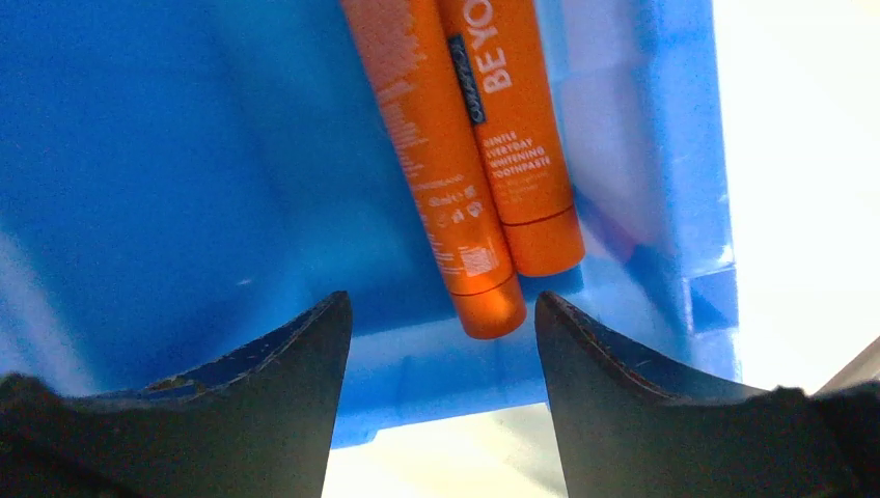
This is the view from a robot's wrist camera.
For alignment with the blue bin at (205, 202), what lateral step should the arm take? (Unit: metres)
0.083 m to the left

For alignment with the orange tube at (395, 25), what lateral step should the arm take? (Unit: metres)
0.014 m to the left

